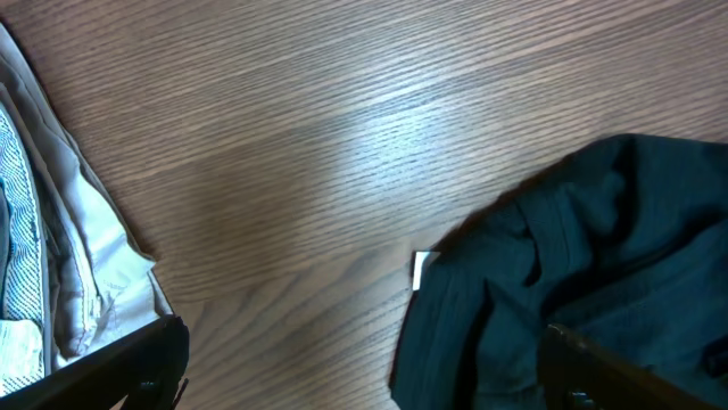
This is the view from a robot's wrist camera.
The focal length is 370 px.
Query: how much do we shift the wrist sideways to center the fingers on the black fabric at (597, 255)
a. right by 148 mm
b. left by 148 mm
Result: a. right by 148 mm
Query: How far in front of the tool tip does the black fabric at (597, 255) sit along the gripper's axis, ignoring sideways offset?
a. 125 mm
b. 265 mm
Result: a. 125 mm
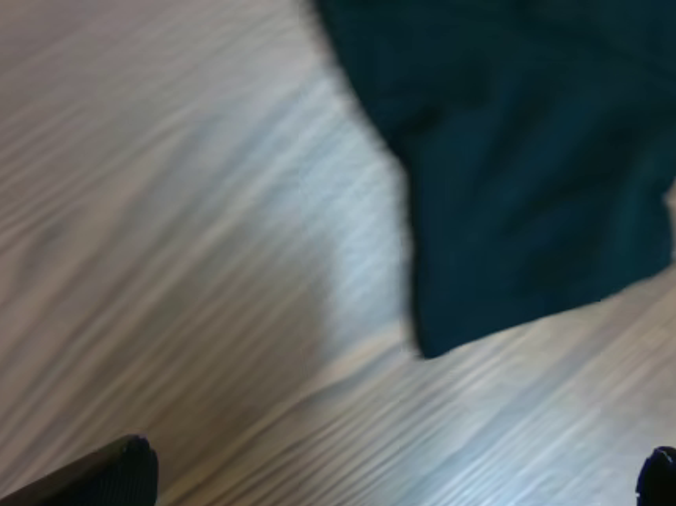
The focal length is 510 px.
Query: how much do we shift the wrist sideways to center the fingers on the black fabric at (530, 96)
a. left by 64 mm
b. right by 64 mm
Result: b. right by 64 mm
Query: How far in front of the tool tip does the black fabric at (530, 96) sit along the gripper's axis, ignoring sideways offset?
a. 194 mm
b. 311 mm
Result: a. 194 mm
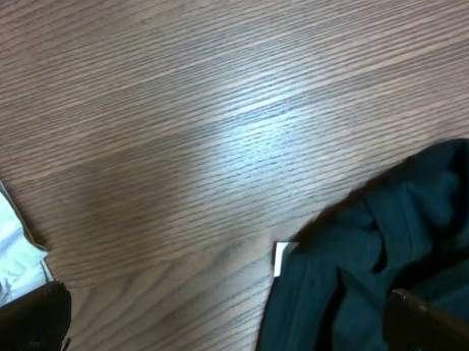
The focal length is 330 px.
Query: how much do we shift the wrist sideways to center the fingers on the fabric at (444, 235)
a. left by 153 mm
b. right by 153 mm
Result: b. right by 153 mm
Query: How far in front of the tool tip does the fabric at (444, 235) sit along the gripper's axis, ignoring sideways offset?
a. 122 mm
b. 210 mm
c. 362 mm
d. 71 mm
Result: a. 122 mm
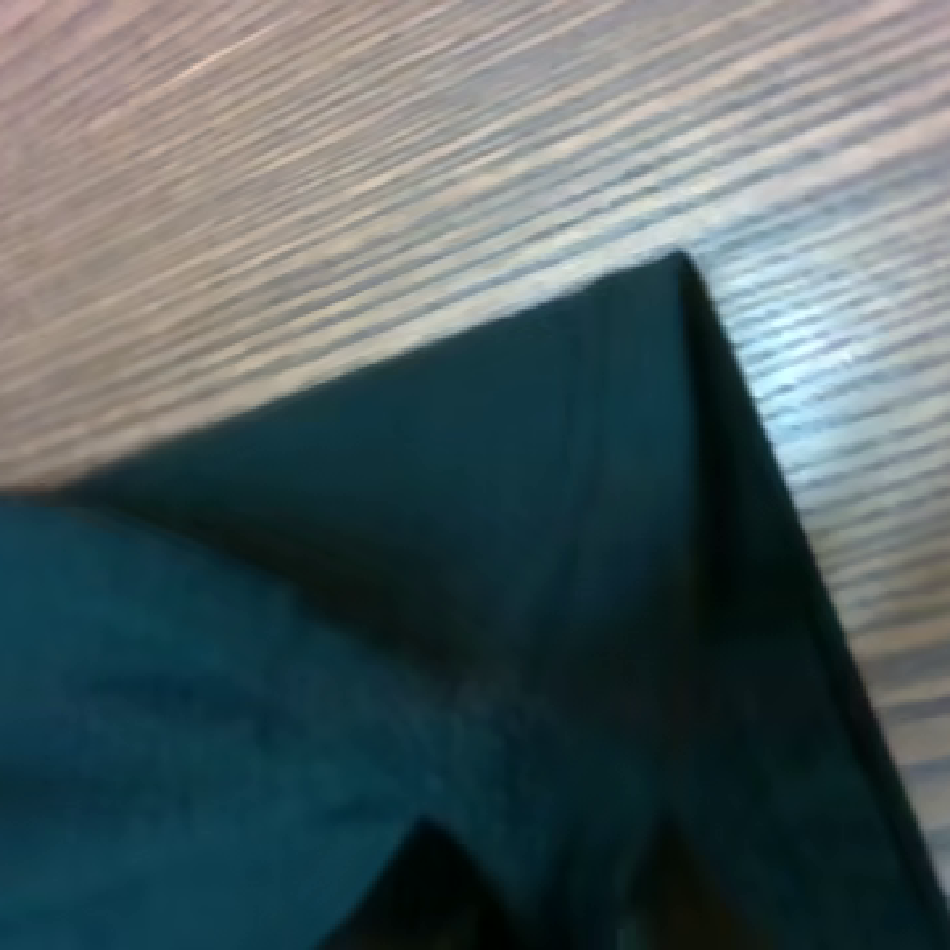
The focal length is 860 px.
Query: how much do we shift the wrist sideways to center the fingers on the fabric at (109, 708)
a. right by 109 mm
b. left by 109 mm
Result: b. left by 109 mm
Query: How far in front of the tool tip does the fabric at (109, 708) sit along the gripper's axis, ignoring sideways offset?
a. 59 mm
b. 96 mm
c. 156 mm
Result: b. 96 mm
